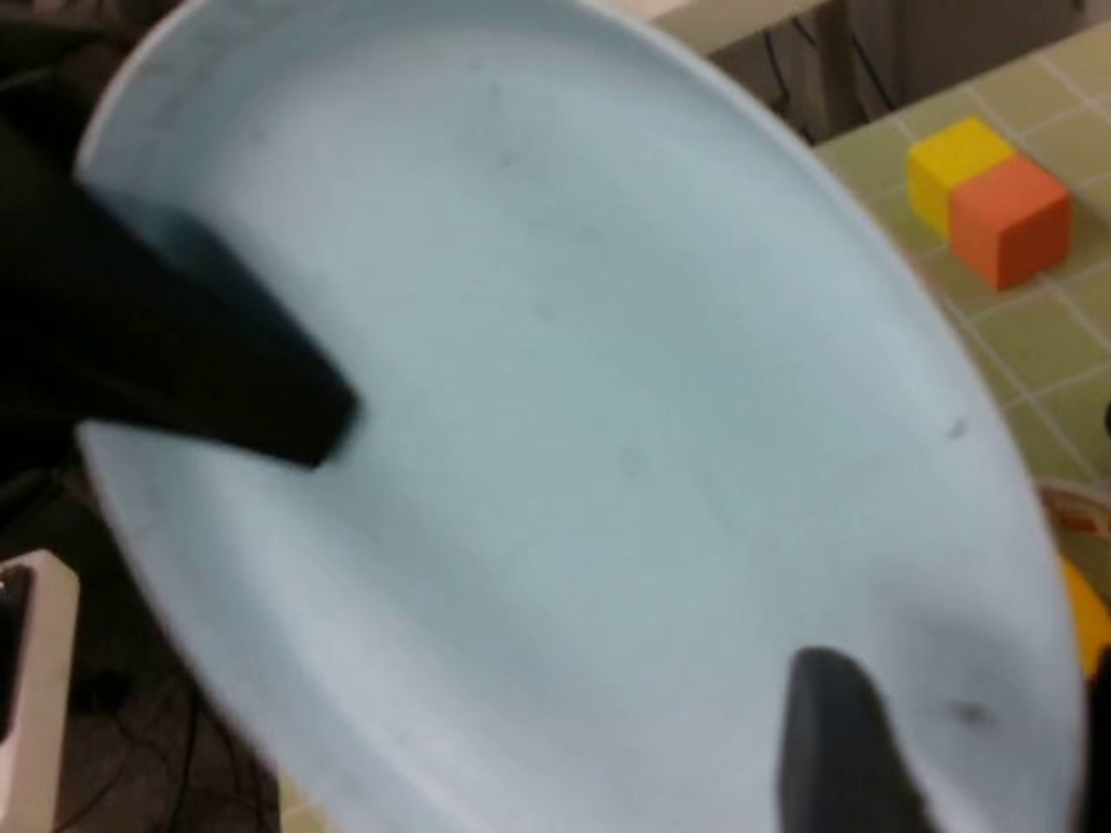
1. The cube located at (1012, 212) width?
The cube located at (1012, 212) measures 2.1 inches across.
